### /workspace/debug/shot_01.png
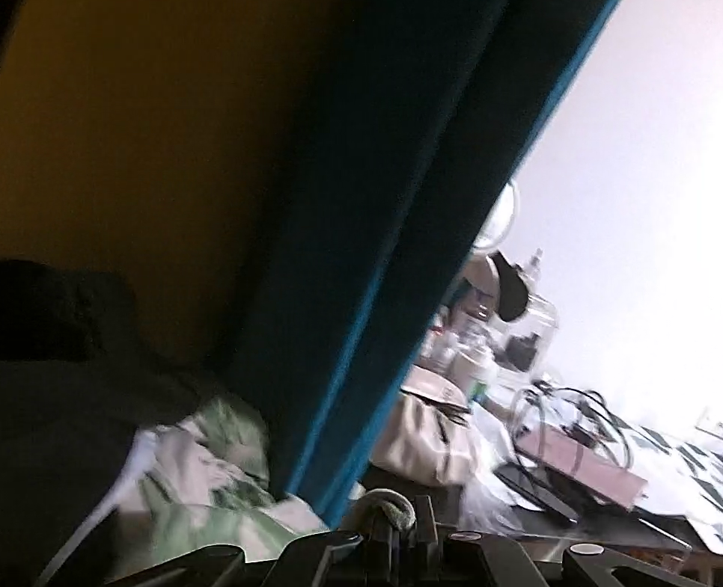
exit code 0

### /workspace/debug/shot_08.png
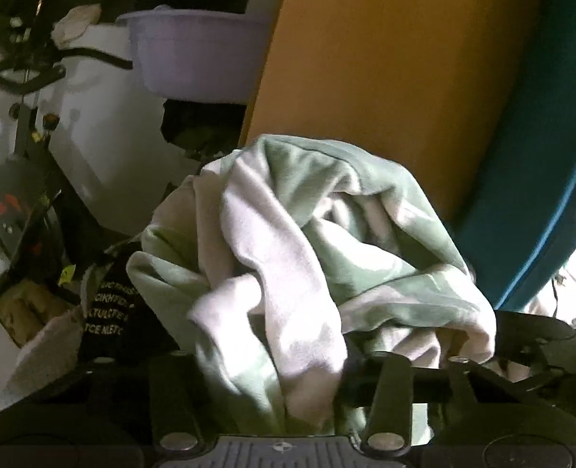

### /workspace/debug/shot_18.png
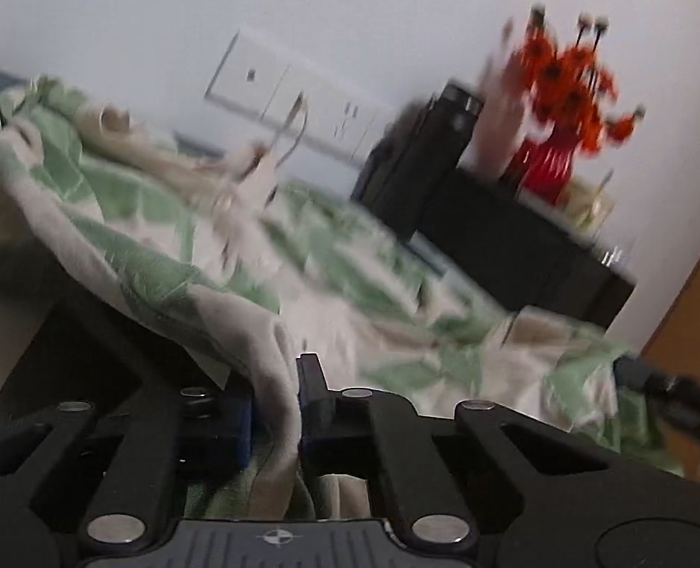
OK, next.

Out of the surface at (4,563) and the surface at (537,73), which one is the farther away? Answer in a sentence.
The surface at (537,73) is more distant.
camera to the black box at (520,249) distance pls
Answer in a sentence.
That's 78.3 cm.
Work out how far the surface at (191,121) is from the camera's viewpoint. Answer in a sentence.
I'd estimate 66.0 cm.
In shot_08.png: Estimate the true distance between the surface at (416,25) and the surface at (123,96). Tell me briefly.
Close to 103.8 cm.
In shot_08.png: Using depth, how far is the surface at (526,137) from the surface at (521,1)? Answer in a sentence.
They're about 15.3 cm apart.
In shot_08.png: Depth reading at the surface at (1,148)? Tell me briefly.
About 100.9 cm from the camera.
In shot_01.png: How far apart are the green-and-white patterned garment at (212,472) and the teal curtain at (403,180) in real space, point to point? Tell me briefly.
26.7 cm or so.
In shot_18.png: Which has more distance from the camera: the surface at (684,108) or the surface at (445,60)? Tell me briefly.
the surface at (684,108)
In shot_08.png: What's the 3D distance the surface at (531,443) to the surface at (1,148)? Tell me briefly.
Just about 153.9 cm.
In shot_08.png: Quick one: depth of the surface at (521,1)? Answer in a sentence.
That's 25.1 cm.
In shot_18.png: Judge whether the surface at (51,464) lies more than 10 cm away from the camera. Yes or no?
No
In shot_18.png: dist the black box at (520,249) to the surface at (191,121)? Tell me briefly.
About 49.0 cm.
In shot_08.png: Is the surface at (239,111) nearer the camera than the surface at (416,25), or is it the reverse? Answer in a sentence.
I'd say the surface at (416,25).
